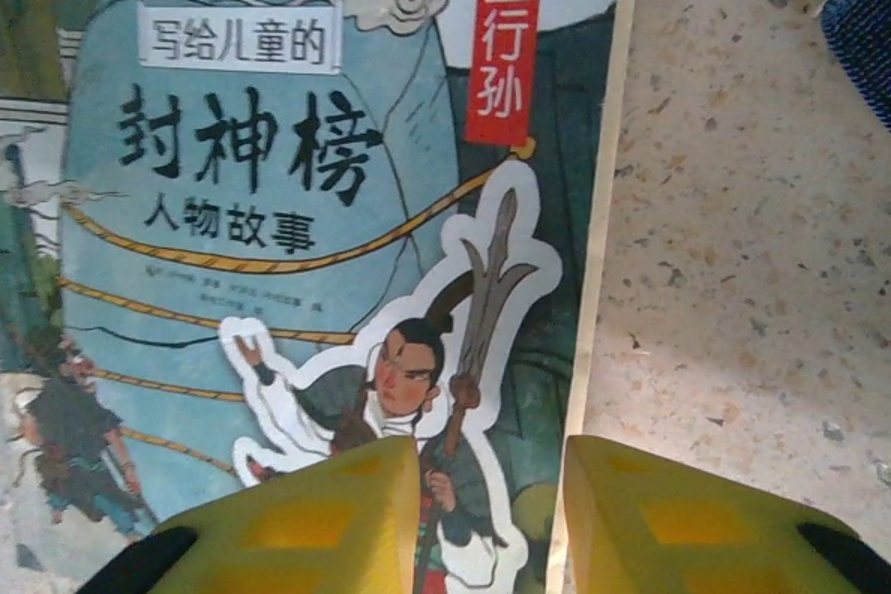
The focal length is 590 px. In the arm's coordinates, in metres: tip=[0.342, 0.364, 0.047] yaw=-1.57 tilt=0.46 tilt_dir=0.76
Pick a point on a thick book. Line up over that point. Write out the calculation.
Thick book: pixel (311, 113)
Going straight down, the gripper lands at: (529, 407)
Offset right in the picture: about -0.047 m
Offset up in the picture: about 0.059 m
Picture right, in the arm's axes = (cos(yaw), sin(yaw)) = (cos(-1.57), sin(-1.57)) = (0.001, -1.000)
Picture up, in the arm's axes = (-sin(yaw), cos(yaw)) = (1.000, 0.001)
Move = offset right * picture right + offset up * picture up = -0.047 * (0.001, -1.000) + 0.059 * (1.000, 0.001) = (0.059, 0.047) m
Goal = tip + move = (0.342, 0.364) + (0.059, 0.047) = (0.401, 0.411) m
Distance to move = sqrt(0.059^2 + 0.047^2) = 0.075 m
Already lined up (within 0.02 m)? 0.075 >= 0.02, so no
